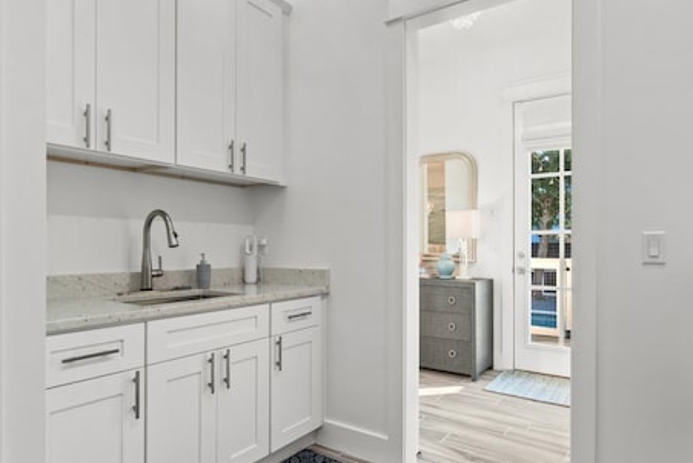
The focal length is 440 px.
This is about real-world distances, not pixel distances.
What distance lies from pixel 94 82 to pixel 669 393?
2426 millimetres

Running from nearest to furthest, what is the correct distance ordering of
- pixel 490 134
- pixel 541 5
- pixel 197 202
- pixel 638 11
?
1. pixel 638 11
2. pixel 197 202
3. pixel 541 5
4. pixel 490 134

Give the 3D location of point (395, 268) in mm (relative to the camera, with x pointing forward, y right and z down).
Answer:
(2134, 248, 183)

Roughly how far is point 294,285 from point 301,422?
2.40 feet

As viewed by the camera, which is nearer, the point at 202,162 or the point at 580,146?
the point at 580,146

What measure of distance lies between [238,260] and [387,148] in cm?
118

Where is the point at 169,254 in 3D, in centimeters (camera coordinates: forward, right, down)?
(243, -93, 13)

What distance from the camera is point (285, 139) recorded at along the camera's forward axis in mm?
2606

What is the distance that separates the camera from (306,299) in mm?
2296

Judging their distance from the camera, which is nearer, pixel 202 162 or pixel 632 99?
pixel 632 99

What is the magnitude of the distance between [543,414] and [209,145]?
2.55 m

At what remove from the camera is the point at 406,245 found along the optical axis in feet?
6.98

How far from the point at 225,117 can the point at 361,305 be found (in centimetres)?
118

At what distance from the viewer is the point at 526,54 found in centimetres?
365

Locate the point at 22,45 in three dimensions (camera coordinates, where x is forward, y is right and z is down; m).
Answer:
(1.05, -0.71, -0.41)

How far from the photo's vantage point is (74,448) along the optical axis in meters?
1.43

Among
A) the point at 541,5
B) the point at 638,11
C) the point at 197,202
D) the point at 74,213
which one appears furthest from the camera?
the point at 541,5

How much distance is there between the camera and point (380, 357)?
2.19m

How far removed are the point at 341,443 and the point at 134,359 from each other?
3.97 feet

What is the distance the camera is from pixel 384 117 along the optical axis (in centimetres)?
220

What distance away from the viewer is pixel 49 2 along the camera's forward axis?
1.71 m

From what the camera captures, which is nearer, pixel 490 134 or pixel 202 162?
pixel 202 162

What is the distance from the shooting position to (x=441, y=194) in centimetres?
419
